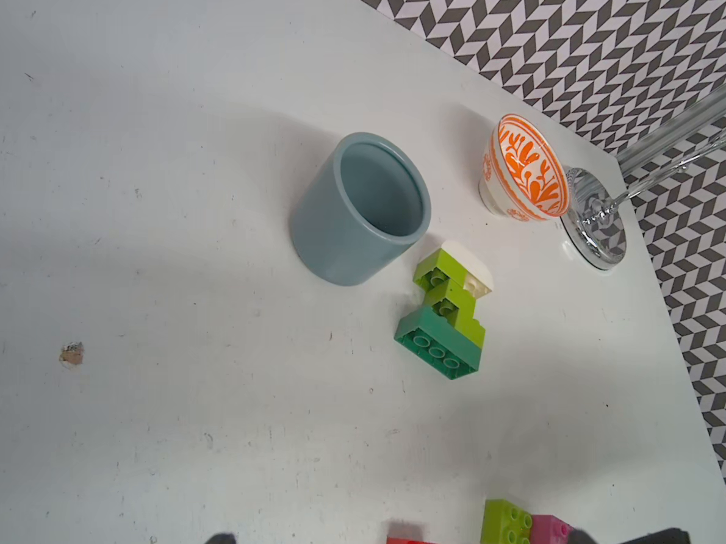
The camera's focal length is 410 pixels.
For the tool to point directly at the grey-blue cup at (382,210), does it move up or down in the camera picture?
[A] up [B] down
A
In the left-right direction, how far is the grey-blue cup at (382,210) from the fingers, in metres?
Right 0.003 m.
Estimate the distance from the fingertips to the lime green brick at (508,522).
[A] 0.255 m [B] 0.129 m [C] 0.181 m
A
